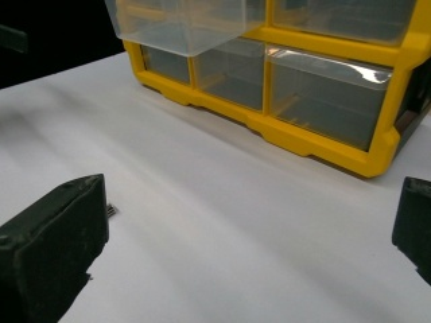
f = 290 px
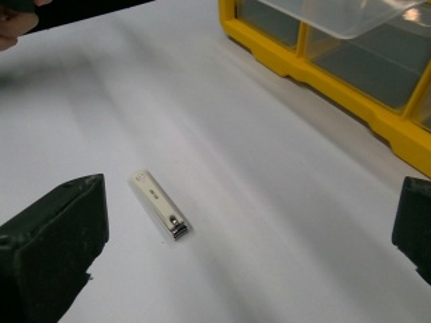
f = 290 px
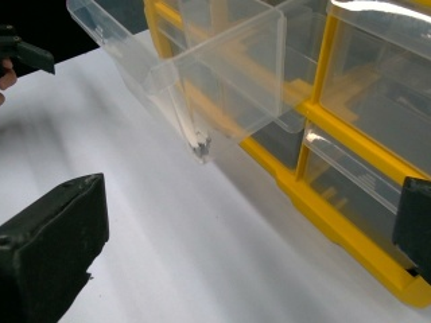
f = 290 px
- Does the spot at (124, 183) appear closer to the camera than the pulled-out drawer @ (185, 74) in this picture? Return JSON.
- {"result": false}
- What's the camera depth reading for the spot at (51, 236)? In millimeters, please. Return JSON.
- {"result_mm": 63}
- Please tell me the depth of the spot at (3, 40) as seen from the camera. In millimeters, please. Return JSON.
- {"result_mm": 319}
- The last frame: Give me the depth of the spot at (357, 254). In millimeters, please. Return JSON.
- {"result_mm": 242}
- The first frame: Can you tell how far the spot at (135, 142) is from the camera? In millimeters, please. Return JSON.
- {"result_mm": 357}
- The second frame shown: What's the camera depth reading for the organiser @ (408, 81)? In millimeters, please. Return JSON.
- {"result_mm": 216}
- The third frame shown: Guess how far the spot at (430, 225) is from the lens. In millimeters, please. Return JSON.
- {"result_mm": 74}
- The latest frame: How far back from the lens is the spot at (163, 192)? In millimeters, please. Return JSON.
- {"result_mm": 321}
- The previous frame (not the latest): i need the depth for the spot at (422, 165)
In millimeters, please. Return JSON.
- {"result_mm": 220}
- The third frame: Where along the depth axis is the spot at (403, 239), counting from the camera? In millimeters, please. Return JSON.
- {"result_mm": 83}
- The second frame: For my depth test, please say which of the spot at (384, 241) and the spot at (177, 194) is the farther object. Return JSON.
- {"result": "spot at (177, 194)"}
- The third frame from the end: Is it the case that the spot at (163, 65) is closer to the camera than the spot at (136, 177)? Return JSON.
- {"result": false}
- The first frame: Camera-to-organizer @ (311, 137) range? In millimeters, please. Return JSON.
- {"result_mm": 295}
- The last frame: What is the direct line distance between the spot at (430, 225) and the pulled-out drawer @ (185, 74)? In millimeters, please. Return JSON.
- {"result_mm": 109}
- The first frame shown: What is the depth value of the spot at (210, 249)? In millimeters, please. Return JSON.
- {"result_mm": 228}
